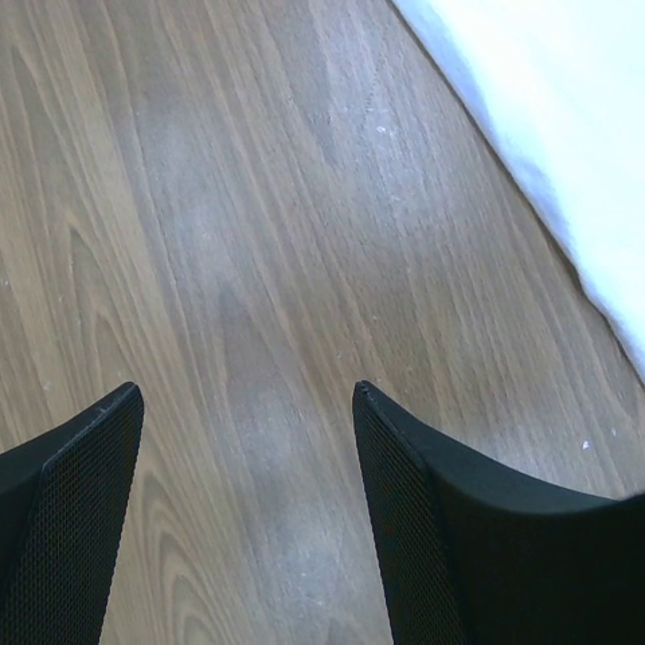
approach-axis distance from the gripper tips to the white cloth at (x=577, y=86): 10.9 centimetres
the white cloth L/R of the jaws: Right
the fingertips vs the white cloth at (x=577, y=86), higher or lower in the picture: Lower
